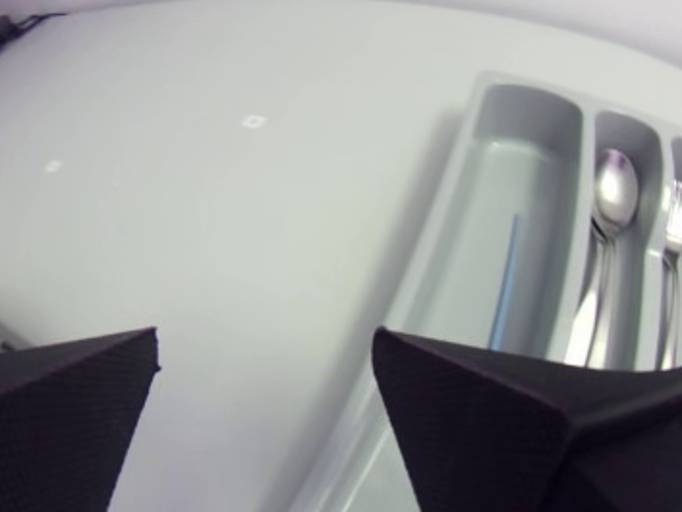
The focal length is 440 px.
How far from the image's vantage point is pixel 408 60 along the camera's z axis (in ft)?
1.346

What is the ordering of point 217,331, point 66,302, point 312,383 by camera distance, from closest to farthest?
point 312,383 → point 217,331 → point 66,302

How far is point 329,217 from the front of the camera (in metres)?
0.315

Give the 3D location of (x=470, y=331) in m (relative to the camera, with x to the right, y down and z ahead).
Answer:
(0.078, 0.045, 0.253)

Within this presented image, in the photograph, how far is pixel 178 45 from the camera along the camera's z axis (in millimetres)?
500

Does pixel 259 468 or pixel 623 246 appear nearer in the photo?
pixel 259 468

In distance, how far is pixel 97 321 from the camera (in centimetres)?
28.7

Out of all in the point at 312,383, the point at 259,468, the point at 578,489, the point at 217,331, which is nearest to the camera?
the point at 578,489

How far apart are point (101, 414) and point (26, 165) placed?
48.9cm

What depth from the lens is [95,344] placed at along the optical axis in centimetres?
7.5

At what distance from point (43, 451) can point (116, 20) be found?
0.784 meters

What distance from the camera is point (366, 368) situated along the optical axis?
0.666ft

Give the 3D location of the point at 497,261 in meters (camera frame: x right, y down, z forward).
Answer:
(0.103, 0.005, 0.276)

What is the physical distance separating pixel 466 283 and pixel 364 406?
11.3 cm

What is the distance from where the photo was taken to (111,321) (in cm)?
28.6

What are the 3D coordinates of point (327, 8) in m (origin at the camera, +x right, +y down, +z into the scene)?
(-0.008, -0.312, 0.496)

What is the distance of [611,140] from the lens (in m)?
0.274

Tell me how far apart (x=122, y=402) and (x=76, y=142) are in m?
0.448

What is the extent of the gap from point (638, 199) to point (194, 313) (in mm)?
327

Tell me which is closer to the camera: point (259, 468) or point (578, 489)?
point (578, 489)

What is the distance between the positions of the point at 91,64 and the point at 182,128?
29.0cm

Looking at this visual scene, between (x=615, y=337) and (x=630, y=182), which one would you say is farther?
(x=630, y=182)

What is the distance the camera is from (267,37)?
1.554ft
